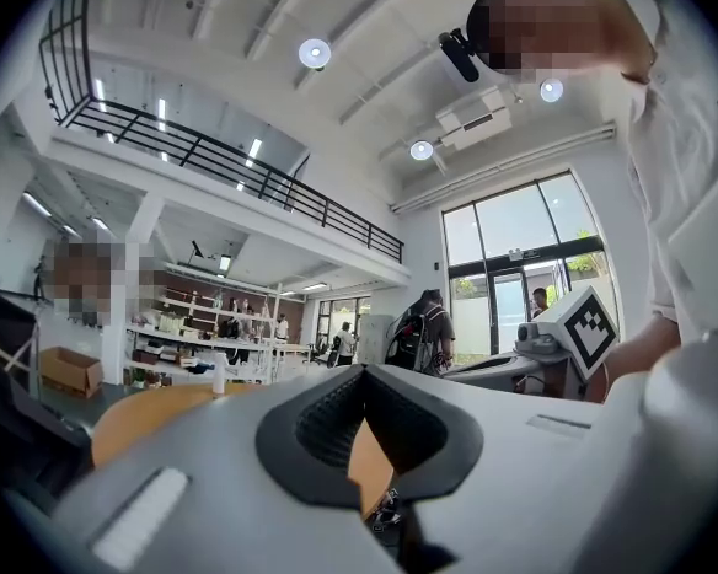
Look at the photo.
Depth to the surface at (314, 334), please. Measure in metres. Leave out the unit.
5.95
Depth to the surface at (498, 266), please. Measure in metres. Leave out the unit.
3.50
Depth to the surface at (488, 317), please. Measure in metres. Leave out the unit.
3.48
Depth to the surface at (411, 278), please. Measure in metres. Leave out the unit.
4.84
Depth to the surface at (248, 242), please. Measure in metres. Leave out the unit.
3.06
